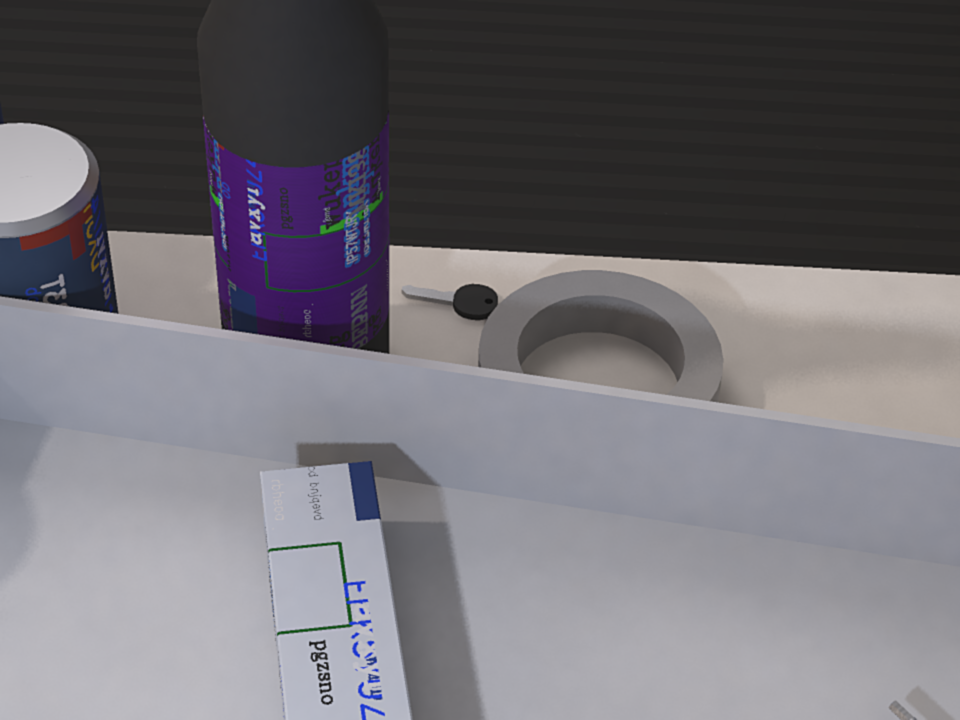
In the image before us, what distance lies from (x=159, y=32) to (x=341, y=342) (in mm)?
1758

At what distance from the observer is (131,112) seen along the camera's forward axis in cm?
243.2

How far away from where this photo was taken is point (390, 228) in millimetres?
2296

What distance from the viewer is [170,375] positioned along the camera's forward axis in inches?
33.80

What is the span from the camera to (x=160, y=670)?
0.80m

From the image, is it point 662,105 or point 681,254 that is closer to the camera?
point 681,254

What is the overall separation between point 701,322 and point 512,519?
137 millimetres

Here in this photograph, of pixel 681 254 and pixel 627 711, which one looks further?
pixel 681 254

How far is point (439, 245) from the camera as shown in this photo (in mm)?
2278

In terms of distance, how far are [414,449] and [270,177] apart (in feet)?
0.45

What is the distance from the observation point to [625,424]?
830 mm

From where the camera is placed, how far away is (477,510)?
869 mm

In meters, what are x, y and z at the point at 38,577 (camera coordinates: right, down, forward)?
(-0.184, 0.090, 0.836)

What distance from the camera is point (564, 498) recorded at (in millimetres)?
869

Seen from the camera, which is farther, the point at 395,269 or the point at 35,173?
the point at 395,269

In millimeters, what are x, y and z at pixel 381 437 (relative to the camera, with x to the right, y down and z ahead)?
(-42, 33, 862)

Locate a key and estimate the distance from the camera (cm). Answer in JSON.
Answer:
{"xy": [461, 300], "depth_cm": 96.0}

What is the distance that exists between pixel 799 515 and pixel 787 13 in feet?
6.11
